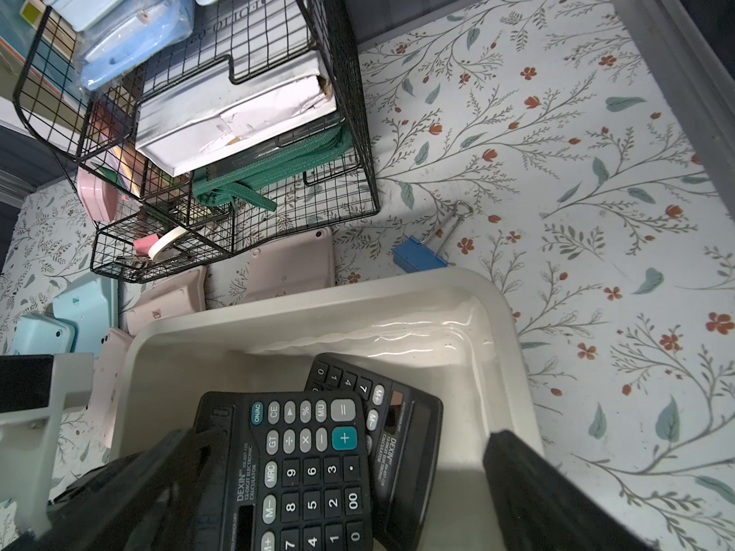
**Question:** Can you measure the calculator at [308, 468] to the blue binder clip at [421, 260]?
1: 36.7 cm
2: 63.5 cm
3: 21.2 cm
4: 109.7 cm
**Answer:** 3

**Question:** Is the distance from the camera to the blue binder clip at [421, 260] smaller than the distance from the camera to the calculator at [308, 468]?
1: Yes
2: No
**Answer:** 2

**Question:** I want to know how far the point at [421, 250] is from the camera.
1: 34.5 cm
2: 18.7 cm
**Answer:** 1

**Question:** Report the depth value at the point at [520, 22].
1: 67.4 cm
2: 112.9 cm
3: 40.2 cm
4: 189.2 cm
**Answer:** 3

**Question:** Find the distance between the point at [464, 243] and the camera.
1: 20.4 cm
2: 34.4 cm
**Answer:** 2

